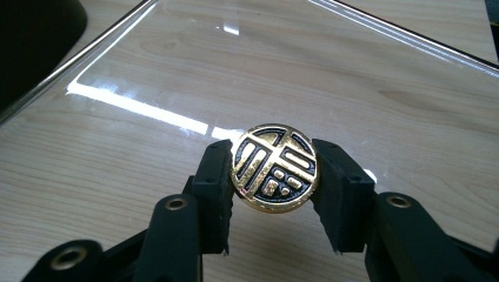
Query: How wide do my fingers need to spread to hold the round gold-and-black knob at pixel (273, 168)?
Result: 29mm
